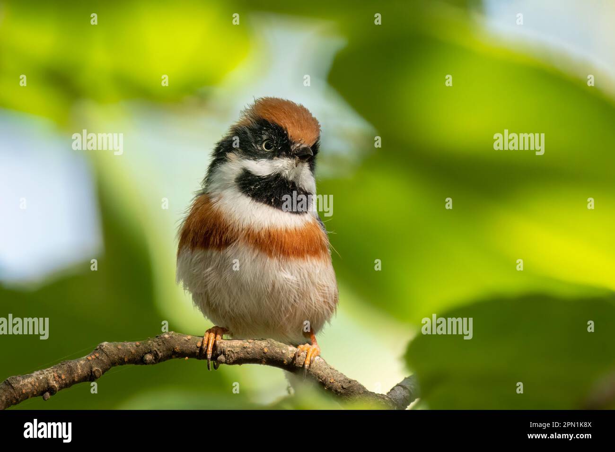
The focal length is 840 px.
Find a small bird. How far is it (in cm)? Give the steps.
Position in the image: (261, 233)
Edges: (258, 337), (265, 97)
Span in the image = √((265 − 258)² + (337 − 97)²) = 240 px
Physical span ≈ 6.3 cm
Distance from the camera = focal length × physical span ÷ span in the image = 840 × 6.3 ÷ 240 = 22.1 cm
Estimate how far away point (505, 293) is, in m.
0.160
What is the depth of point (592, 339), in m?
0.159
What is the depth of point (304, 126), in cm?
21.5
